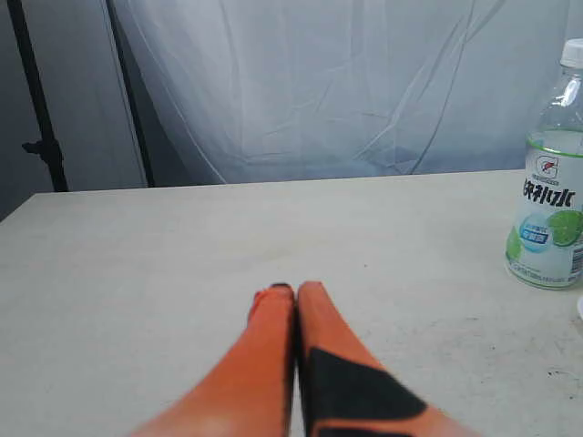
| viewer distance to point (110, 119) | 89.1cm |
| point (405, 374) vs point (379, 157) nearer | Point (405, 374) |
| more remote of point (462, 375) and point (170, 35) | Point (170, 35) |
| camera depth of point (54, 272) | 52.7cm |
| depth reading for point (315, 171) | 83.5cm |
